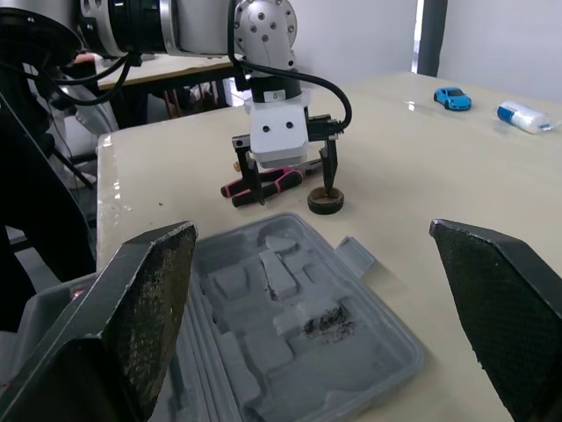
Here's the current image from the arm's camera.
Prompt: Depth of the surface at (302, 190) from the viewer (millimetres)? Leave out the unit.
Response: 423

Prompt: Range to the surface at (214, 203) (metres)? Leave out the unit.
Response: 0.422

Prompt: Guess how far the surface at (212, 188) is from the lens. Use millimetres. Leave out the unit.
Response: 456

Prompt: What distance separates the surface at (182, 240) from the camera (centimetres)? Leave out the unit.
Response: 8.8

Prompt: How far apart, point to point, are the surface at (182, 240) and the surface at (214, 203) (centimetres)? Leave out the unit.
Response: 33.8

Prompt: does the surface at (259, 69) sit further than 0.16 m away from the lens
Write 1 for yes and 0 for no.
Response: 1

